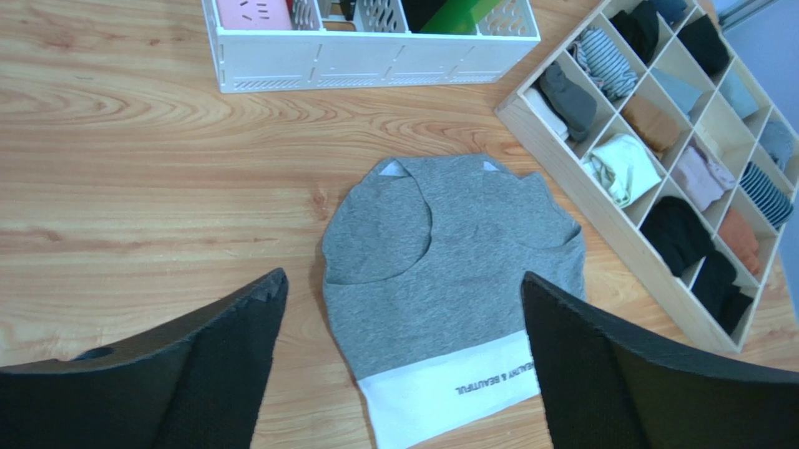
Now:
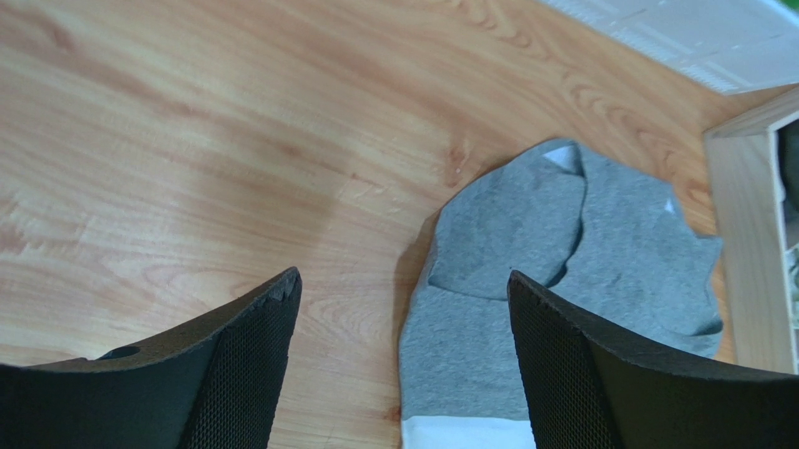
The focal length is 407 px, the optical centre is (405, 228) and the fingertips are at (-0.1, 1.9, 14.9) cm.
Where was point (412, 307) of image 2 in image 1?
[327, 302]
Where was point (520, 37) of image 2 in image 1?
[328, 113]
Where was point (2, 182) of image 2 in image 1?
[46, 328]
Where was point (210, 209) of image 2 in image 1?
[173, 295]
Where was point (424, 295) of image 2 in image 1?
[329, 291]
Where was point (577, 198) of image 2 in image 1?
[414, 190]
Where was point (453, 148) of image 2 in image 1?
[314, 196]
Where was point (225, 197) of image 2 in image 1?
[180, 285]
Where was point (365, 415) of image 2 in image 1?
[331, 389]
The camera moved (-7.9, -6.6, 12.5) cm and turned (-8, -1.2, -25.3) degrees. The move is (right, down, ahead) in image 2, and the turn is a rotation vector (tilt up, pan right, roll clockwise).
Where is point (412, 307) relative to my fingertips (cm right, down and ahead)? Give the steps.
Match in image 1: (327, 302)
Lens distortion: small
Without the rotation = (327, 302) rotated by (8, 1.2, 25.3) degrees = (325, 208)
Parallax in y = 208 − 307 = -99 px
Pixels from centre = 208 − 228 = -20 px
Depth = (focal length × move down − pixels from centre × move ahead) ÷ parallax = (407 × (-6.6) − (-20) × 12.5) ÷ (-99) = (-2686.2 − (-250)) ÷ (-99) = -2436.2 ÷ (-99) = 24.6 cm
Right of the camera = (x − centre x) × depth ÷ focal length = (412 − 405) × 24.6 ÷ 407 = 0.4 cm
Down from the camera = (y − centre y) × depth ÷ focal length = (307 − 228) × 24.6 ÷ 407 = 4.8 cm
Offset = (right, down, depth) − fingertips = (0.4, 4.8, 24.6) − (-0.1, 1.9, 14.9) = (0.5, 2.9, 9.7) cm
Is that point where the fingertips would close? no
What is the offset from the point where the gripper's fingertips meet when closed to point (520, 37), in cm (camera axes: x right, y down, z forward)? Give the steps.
Match in image 1: (328, 113)
Lens distortion: small
Without the rotation = (328, 113) rotated by (8, 1.2, 25.3) degrees = (405, 29)
Parallax in x = 405 − 520 = -115 px
Pixels from centre = 405 − 405 = 0 px
Depth = (focal length × move right − pixels from centre × move ahead) ÷ parallax = (407 × (-7.9) − 0 × 12.5) ÷ (-115) = (-3215.3 − 0) ÷ (-115) = -3215.3 ÷ (-115) = 28.0 cm
Right of the camera ≈ 8.0 cm
Down from the camera ≈ -13.3 cm
Offset = (right, down, depth) − fingertips = (8.0, -13.3, 28.0) − (-0.1, 1.9, 14.9) = (8.1, -15.2, 13.1) cm
Is that point where the fingertips would close? no
